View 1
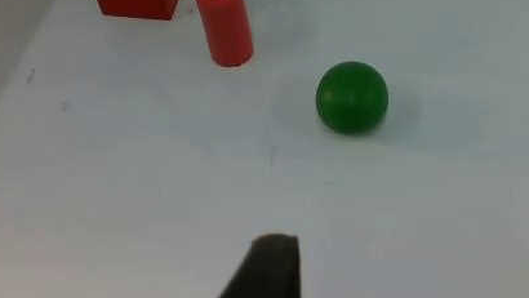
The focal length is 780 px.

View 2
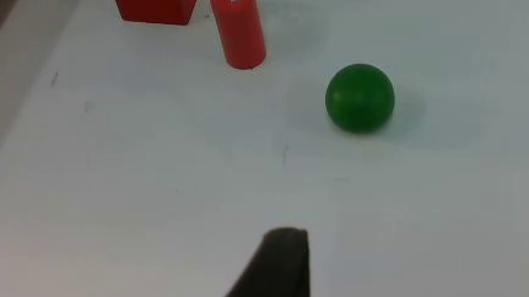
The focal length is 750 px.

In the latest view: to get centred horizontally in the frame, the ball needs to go left.
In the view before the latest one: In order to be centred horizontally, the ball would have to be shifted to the left.
